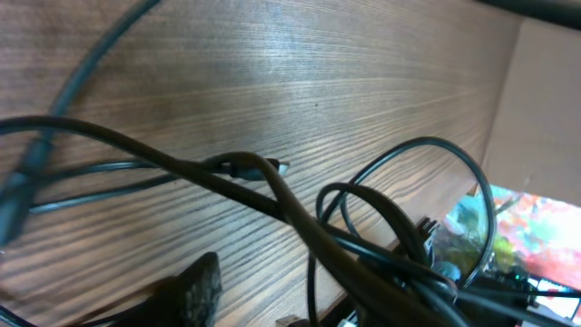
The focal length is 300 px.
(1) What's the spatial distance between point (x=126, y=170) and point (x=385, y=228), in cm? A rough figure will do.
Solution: approx. 35 cm
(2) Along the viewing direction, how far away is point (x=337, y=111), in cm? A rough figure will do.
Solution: approx. 25 cm
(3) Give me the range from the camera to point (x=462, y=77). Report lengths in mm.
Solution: approx. 463 mm
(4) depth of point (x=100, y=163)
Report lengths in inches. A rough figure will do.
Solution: approx. 5 in
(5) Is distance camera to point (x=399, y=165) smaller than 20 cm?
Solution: no
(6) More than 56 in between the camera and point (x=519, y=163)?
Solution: no
